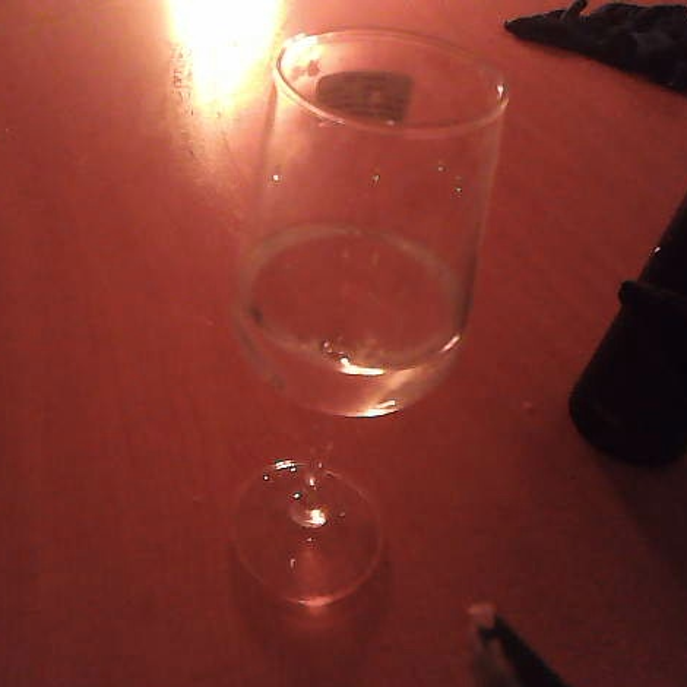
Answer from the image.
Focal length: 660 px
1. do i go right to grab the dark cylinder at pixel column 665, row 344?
Yes
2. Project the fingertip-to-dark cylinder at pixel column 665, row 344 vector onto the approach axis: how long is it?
Approximately 208 mm
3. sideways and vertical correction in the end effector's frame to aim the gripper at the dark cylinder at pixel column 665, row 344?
187 mm right, then 66 mm down
